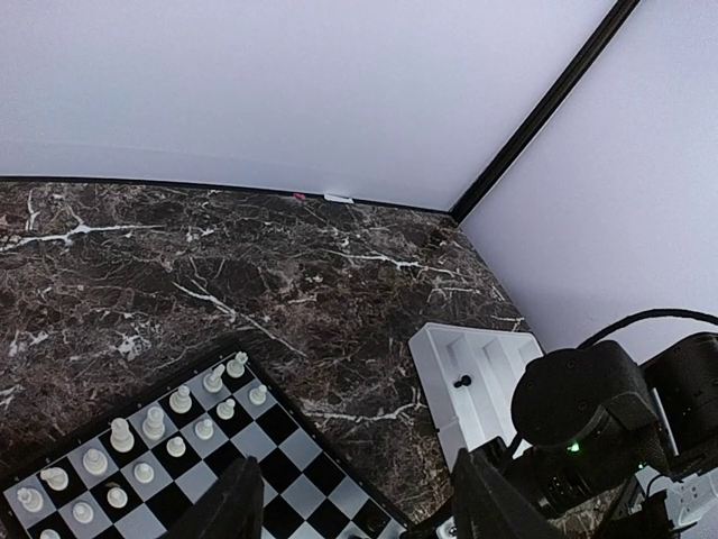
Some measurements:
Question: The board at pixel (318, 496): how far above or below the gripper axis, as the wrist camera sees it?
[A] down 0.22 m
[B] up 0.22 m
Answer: A

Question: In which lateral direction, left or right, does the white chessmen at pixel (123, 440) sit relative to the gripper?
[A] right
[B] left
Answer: B

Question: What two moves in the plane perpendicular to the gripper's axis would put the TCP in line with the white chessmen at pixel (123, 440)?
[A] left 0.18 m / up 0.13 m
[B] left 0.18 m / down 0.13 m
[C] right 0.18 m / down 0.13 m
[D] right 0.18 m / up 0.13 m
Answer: B

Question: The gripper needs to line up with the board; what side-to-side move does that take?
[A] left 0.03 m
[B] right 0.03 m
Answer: A

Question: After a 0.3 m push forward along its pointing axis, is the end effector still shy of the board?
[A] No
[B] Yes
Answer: A

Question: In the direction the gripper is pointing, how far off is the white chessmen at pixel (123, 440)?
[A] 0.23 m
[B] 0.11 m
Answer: B

